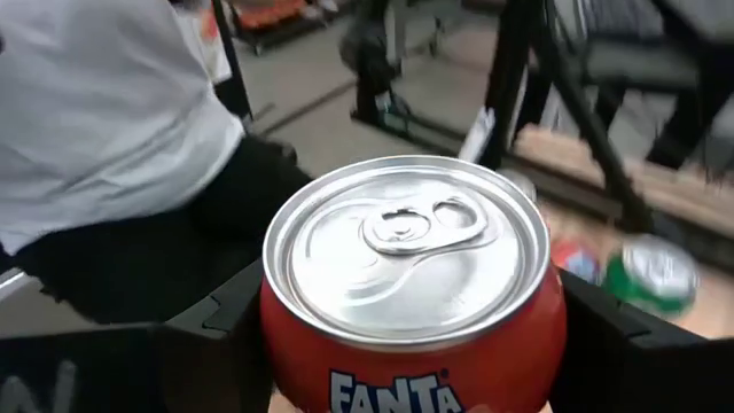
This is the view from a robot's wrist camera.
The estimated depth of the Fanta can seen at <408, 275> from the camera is 7 centimetres.
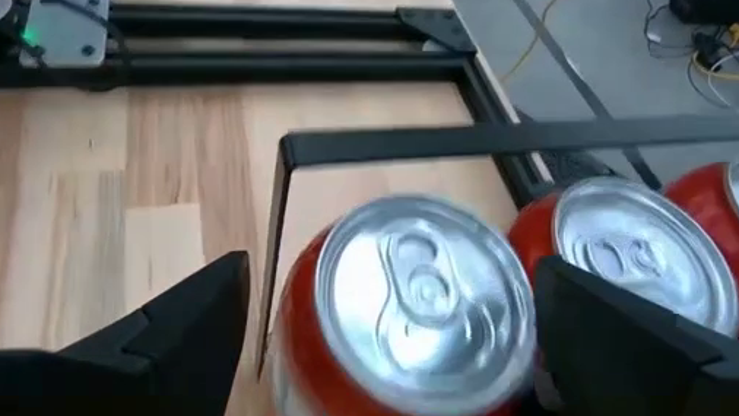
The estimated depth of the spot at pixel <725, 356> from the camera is 6 centimetres.
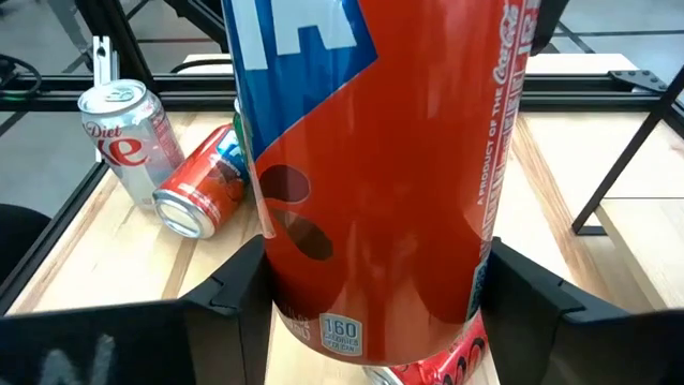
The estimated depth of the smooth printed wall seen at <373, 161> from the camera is 6 centimetres.
